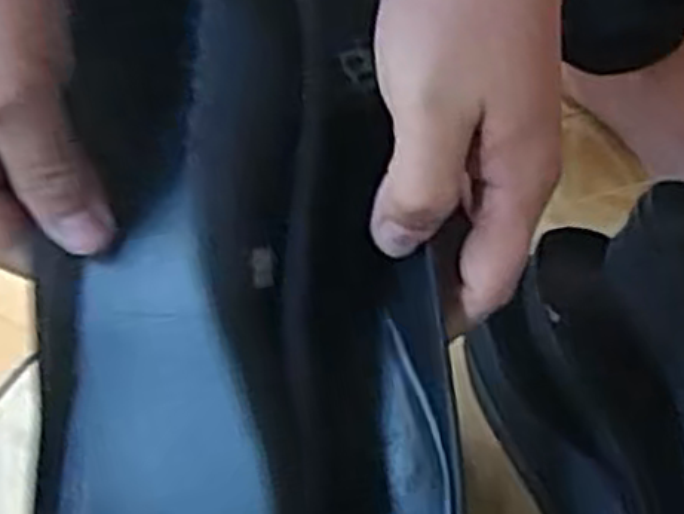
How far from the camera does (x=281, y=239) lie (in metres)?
0.325

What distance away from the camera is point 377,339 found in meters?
0.350

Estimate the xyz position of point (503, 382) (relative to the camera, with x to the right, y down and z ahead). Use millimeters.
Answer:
(66, 51, 410)

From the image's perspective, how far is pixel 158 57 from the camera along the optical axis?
36.9 centimetres

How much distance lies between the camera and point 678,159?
0.534 m

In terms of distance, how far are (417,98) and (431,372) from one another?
0.092 meters

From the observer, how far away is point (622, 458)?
0.384 metres

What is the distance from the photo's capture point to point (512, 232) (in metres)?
0.330

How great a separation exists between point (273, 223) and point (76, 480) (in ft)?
0.376

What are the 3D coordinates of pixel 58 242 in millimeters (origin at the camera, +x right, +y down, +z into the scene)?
(-89, -3, 362)

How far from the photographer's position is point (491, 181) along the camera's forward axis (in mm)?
325

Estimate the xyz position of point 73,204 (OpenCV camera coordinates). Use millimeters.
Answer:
(-83, -15, 358)

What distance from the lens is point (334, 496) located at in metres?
0.328

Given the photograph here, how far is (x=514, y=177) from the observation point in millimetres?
323
